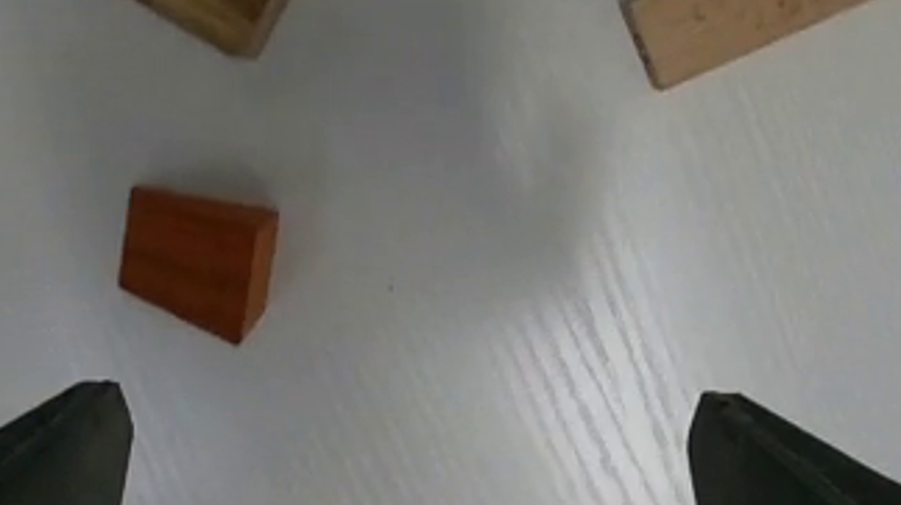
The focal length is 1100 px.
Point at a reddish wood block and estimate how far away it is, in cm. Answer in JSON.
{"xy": [196, 255], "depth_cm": 28.0}
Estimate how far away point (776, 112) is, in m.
0.294
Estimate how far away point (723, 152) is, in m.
0.296
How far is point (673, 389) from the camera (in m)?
0.306
